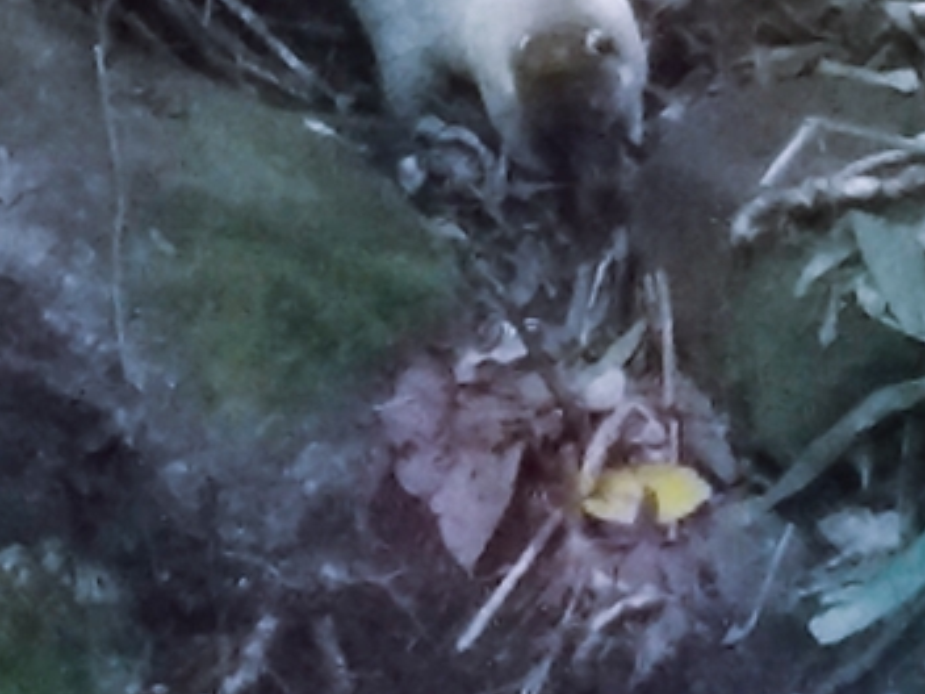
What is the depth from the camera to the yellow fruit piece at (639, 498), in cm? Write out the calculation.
Edge pixels: (584, 495), (710, 498)
Real size parallel to the image plane ≈ 15.6 cm
Apparent size = √((710 - 584)² + (498 - 495)²) = 126 px
Focal length ≈ 2430 px
Distance from the camera = focal length × real size / apparent size = 2430 × 15.6 / 126 = 300.9 cm
